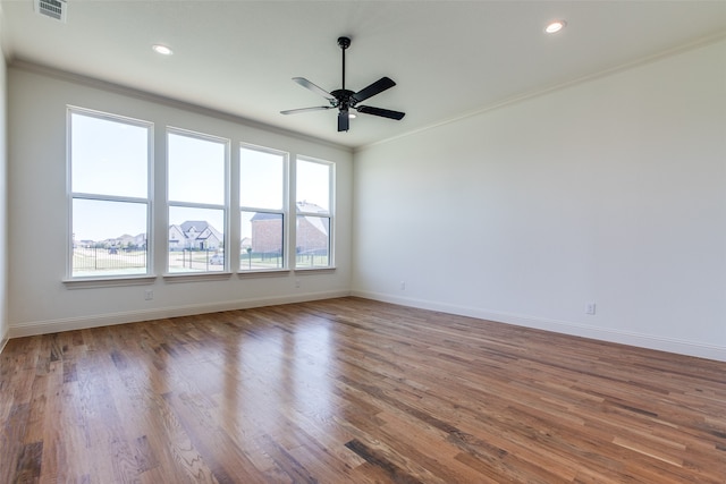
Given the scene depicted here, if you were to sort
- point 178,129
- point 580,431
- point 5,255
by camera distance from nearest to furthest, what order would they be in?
point 580,431 → point 5,255 → point 178,129

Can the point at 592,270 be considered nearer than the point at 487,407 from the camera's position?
No

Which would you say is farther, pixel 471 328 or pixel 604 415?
pixel 471 328

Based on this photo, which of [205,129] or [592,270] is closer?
[592,270]

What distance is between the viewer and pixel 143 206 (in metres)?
4.48

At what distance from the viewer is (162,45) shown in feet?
10.7

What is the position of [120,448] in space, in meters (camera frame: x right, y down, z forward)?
(-1.24, 1.06, 1.73)

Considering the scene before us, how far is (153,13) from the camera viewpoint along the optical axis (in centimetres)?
282

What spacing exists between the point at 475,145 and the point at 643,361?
3.17m

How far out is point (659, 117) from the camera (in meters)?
3.39

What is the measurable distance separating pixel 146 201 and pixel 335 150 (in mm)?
3324

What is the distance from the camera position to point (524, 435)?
6.15 feet

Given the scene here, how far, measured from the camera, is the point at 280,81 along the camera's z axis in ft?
12.9

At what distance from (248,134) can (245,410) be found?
173 inches

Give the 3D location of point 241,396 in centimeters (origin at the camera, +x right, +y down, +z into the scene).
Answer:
(-85, 107, 234)

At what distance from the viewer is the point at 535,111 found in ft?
13.9

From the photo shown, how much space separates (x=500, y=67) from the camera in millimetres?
3598

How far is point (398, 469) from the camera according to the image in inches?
62.4

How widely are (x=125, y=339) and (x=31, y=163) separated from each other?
220 cm

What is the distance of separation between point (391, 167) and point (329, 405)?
458 centimetres

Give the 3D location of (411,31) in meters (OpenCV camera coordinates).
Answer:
(0.43, -1.88, 3.01)

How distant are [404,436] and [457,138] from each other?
4293mm

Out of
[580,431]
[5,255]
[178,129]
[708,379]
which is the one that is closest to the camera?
[580,431]
